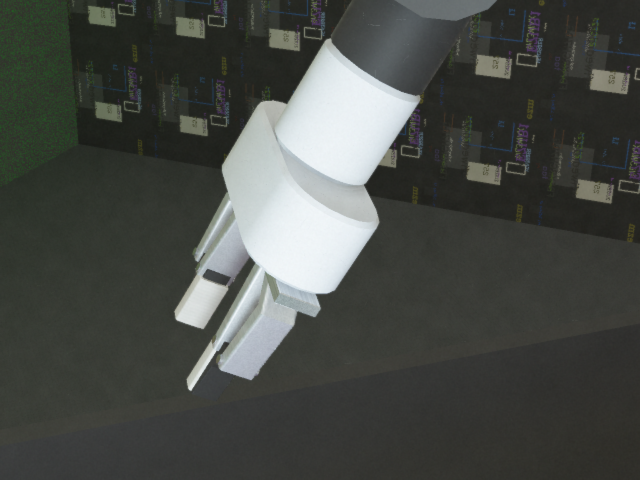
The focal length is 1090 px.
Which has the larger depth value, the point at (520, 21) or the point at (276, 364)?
The point at (520, 21)
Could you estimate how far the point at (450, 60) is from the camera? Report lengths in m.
3.43 m
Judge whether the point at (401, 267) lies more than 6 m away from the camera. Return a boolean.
False
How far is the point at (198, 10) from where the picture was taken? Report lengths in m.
3.71 m
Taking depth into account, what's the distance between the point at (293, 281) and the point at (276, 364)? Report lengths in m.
2.28 m
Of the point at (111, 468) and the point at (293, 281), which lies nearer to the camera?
The point at (293, 281)
